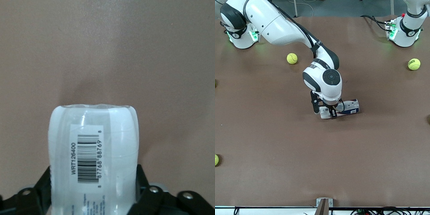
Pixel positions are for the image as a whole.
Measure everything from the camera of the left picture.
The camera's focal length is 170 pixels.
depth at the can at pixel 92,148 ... 11.3 cm
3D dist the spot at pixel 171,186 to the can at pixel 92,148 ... 12.4 cm
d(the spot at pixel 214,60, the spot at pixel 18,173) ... 24.3 cm
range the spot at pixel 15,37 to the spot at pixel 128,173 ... 17.1 cm
